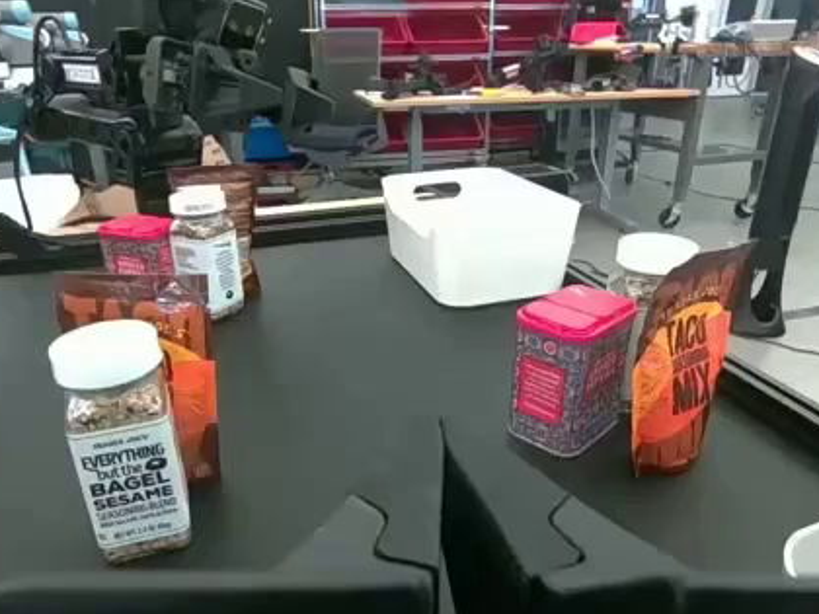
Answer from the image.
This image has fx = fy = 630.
Which direction, right or left in the image, do you nudge the jar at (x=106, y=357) to move it nearer the taco seasoning sachet at (x=681, y=345)? Answer: right
Suppose two grippers wait at opposite side edges of the image. Which one, right or left, has the shorter reach to the jar? Answer: left
Hooking the taco seasoning sachet at (x=681, y=345) and towing it leftward across the picture would take it which way, toward the centre or away from the centre? Answer: toward the centre
Suppose a camera move to centre the pink box at (x=574, y=322) is too large. Which side of centre will the pink box at (x=574, y=322) end up on, right or left? Answer: left
